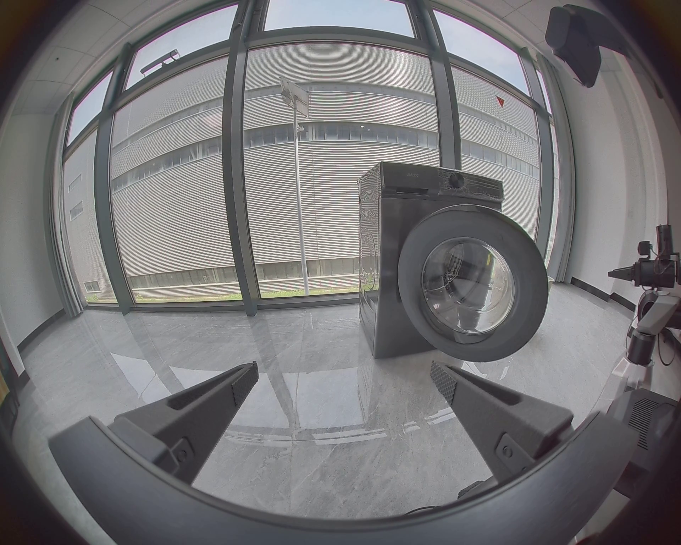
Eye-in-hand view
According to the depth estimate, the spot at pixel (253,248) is 122.2 cm from the camera.
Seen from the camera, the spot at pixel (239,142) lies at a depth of 93.5 cm.
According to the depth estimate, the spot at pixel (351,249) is 129.8 cm from the camera.
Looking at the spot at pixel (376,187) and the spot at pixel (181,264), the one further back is the spot at pixel (181,264).
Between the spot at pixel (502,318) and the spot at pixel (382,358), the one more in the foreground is the spot at pixel (502,318).
